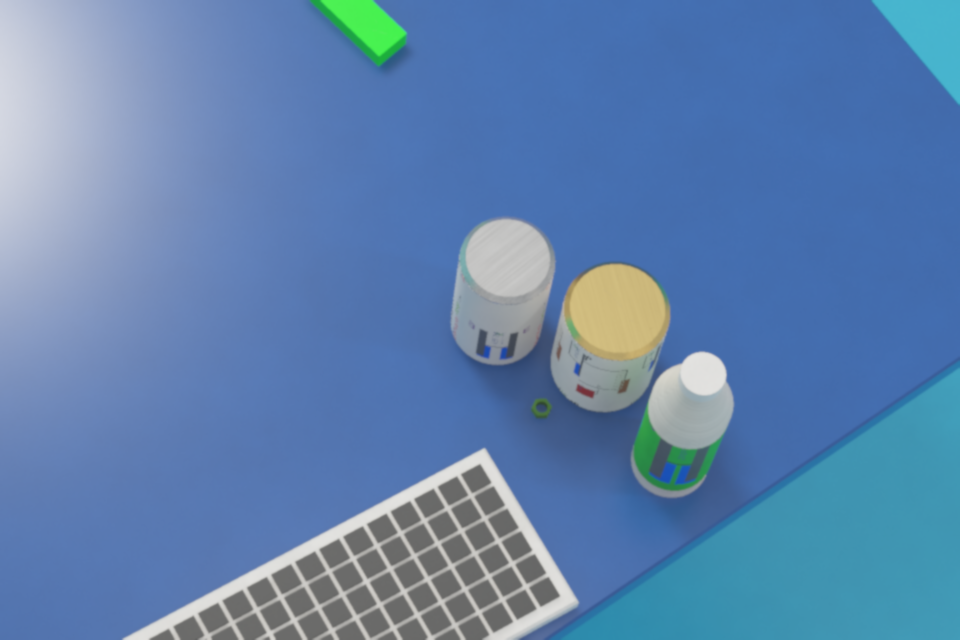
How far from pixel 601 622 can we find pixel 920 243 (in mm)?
732

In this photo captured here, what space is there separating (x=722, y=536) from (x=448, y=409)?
782 mm

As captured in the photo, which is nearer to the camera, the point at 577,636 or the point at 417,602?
the point at 417,602

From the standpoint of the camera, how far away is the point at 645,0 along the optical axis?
6.873 feet

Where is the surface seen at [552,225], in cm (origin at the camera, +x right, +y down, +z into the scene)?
(5.4, -7.0, 201.8)

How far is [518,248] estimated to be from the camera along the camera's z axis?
1875mm

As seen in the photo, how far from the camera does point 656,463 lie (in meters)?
1.892

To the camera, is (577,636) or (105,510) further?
(577,636)

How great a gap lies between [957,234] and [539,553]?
41.0cm

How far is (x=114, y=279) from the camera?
1979 mm

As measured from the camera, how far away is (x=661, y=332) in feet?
6.144

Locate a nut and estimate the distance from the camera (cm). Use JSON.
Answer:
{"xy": [545, 404], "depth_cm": 195.9}

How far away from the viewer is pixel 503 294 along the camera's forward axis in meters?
1.861

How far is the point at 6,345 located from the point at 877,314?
63.5 cm

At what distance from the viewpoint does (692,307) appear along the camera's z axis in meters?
2.000

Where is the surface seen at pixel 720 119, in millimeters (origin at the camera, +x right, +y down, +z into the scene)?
(182, -152, 2060)

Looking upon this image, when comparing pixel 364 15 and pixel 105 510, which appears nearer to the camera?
pixel 105 510

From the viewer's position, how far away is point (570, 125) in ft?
6.726
